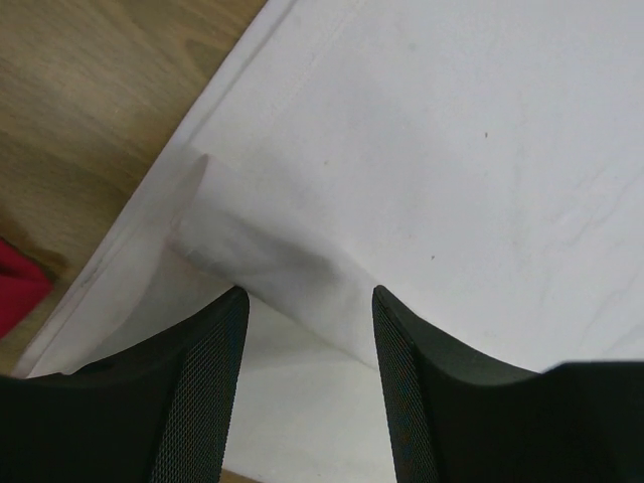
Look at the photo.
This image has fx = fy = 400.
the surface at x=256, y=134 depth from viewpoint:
15.2 cm.
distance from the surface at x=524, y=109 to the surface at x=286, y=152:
13.1 cm.
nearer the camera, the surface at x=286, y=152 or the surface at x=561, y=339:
The surface at x=286, y=152.
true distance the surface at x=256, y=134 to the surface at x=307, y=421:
13.4 cm.
